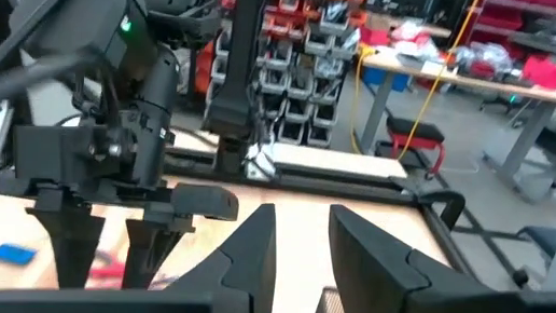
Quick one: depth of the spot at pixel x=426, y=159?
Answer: ~2.53 m
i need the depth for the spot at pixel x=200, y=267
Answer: ~0.07 m
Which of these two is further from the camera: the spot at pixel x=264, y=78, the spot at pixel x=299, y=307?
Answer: the spot at pixel x=264, y=78
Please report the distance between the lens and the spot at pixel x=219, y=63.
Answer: ~2.17 m
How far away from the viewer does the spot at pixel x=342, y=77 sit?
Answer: ~2.18 m
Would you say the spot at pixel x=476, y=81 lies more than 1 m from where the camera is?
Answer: yes
